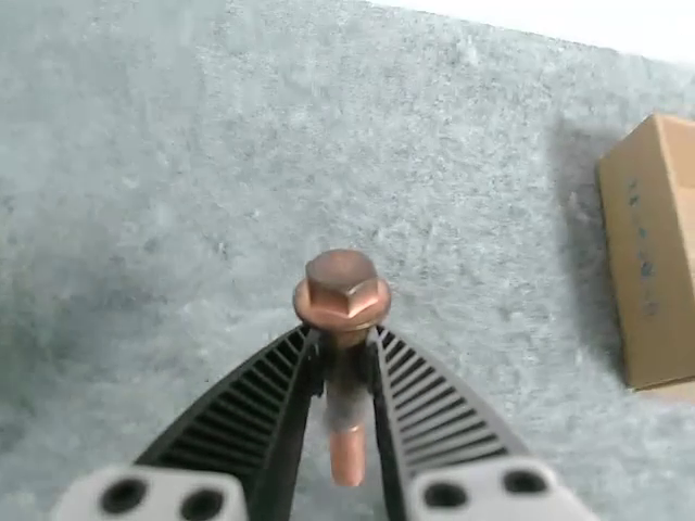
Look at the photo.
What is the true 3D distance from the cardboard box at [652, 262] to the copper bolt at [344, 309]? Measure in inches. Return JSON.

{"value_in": 9.1}

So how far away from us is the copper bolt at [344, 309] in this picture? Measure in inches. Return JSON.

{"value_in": 4.1}

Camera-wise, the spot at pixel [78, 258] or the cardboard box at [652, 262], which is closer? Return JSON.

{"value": "spot at pixel [78, 258]"}

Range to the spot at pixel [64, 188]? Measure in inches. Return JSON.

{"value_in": 9.3}

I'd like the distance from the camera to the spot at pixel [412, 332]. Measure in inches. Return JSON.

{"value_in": 9.7}

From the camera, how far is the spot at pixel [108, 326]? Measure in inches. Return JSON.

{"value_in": 8.4}

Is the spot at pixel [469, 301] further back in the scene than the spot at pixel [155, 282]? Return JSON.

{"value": true}

